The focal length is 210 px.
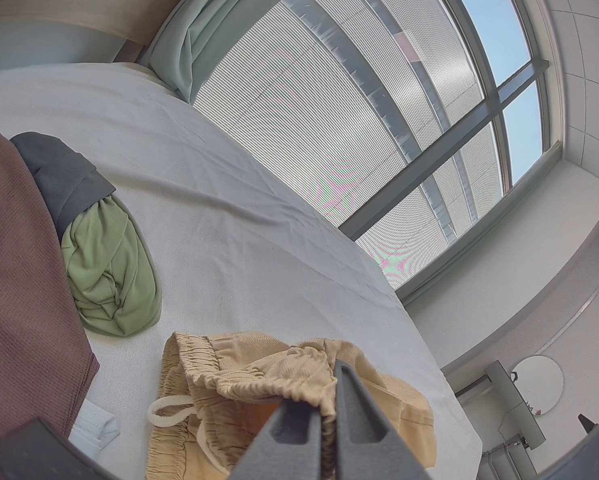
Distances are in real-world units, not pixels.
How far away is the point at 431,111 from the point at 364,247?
44.13 inches

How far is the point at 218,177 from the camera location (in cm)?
52.9

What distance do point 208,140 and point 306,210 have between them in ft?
1.80

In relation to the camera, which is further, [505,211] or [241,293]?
[505,211]

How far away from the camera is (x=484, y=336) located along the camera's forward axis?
4.255ft

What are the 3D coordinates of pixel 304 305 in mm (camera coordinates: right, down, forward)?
(10, 134, 416)

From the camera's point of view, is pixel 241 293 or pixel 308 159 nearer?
pixel 241 293

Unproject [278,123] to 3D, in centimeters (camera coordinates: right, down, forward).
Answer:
(-12.1, -61.4, 103.6)

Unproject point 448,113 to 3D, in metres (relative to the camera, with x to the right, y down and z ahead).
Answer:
(1.040, -0.937, 1.162)

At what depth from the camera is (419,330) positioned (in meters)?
1.73

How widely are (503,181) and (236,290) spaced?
2.64 metres

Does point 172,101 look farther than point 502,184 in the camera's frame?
No

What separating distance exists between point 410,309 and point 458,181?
1.32 meters

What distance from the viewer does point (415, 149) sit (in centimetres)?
130.0

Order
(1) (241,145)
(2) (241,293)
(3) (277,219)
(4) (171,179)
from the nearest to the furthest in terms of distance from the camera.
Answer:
(2) (241,293) < (4) (171,179) < (3) (277,219) < (1) (241,145)

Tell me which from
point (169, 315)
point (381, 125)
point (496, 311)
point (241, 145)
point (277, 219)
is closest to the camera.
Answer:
point (169, 315)

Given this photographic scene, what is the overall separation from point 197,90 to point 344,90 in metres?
0.74

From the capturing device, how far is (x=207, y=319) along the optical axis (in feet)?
0.77

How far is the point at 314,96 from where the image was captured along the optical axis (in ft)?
3.23

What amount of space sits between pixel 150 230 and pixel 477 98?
6.901ft

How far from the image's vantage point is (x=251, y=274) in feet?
1.19

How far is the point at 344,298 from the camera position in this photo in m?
0.59

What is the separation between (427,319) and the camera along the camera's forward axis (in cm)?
173.2
